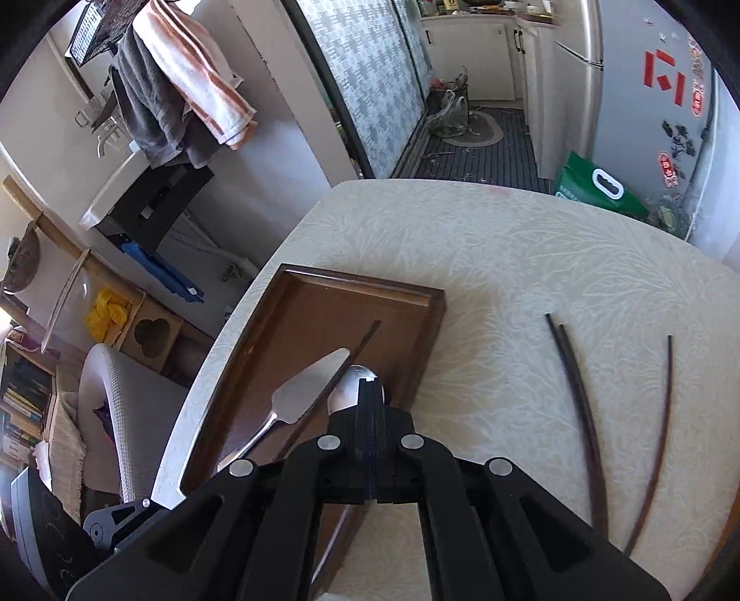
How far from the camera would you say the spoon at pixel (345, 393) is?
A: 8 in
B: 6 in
A: 8 in
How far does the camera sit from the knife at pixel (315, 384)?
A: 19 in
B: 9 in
B: 9 in
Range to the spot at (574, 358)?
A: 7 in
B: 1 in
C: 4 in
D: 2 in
A: 7 in
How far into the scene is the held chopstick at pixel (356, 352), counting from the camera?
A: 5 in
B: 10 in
B: 10 in
